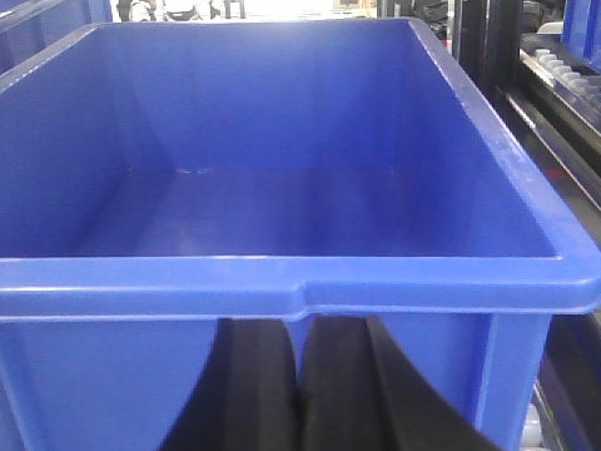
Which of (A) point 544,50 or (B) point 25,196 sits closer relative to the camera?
(B) point 25,196

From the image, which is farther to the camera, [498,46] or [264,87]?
[498,46]

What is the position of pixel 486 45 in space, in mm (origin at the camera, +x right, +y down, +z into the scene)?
(289, -280, 956)

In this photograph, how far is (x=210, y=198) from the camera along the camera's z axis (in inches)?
25.48

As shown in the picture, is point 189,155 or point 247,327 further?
point 189,155

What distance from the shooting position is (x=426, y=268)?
244 mm

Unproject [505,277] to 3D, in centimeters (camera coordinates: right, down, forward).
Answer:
(7.8, 2.0, 23.8)

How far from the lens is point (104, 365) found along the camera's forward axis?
26.8 centimetres

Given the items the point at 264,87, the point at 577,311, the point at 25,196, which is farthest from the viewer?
the point at 264,87

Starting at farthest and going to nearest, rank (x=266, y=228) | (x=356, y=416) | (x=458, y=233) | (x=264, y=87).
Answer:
1. (x=264, y=87)
2. (x=266, y=228)
3. (x=458, y=233)
4. (x=356, y=416)

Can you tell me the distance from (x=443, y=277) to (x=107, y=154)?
1.591ft

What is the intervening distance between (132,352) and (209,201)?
15.33 inches

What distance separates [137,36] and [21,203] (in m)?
0.259

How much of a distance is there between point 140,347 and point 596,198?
540 millimetres

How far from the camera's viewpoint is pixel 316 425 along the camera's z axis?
0.083 metres

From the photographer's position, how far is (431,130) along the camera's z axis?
49.5 cm

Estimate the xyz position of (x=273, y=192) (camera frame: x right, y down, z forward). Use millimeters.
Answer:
(-29, -35, 656)

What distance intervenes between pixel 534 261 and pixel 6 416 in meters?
0.239

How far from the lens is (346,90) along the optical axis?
2.176 feet

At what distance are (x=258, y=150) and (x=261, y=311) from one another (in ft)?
1.559

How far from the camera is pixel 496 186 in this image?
0.324 metres

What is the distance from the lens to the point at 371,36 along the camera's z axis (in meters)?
0.638

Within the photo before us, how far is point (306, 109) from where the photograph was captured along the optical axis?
0.675 metres
